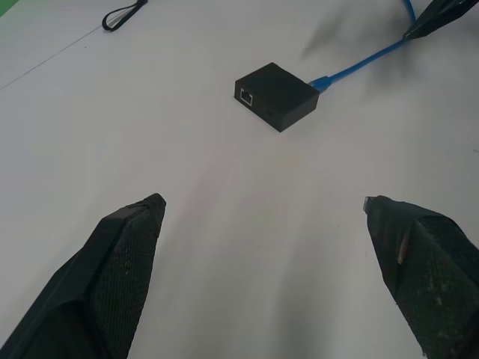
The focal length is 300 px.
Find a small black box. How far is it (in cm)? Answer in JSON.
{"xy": [270, 91], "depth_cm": 23.2}
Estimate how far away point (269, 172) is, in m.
0.206
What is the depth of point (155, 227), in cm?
9.5
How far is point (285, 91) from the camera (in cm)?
23.2
